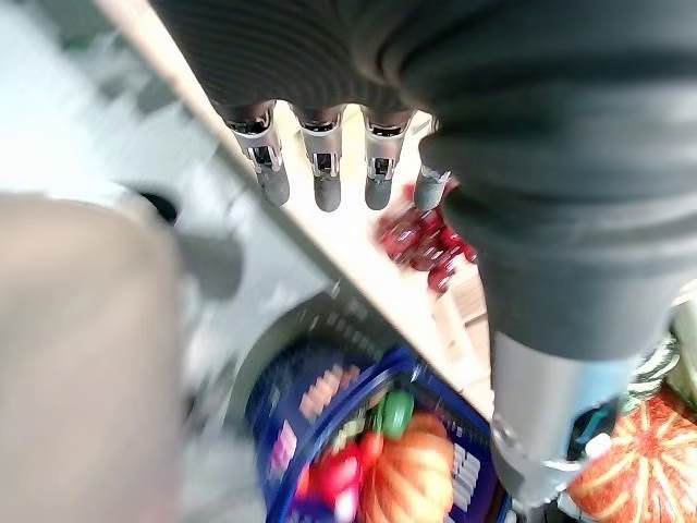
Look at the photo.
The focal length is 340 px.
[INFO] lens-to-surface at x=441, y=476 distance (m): 0.59
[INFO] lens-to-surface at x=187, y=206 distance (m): 0.62
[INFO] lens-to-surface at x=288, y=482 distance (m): 0.40
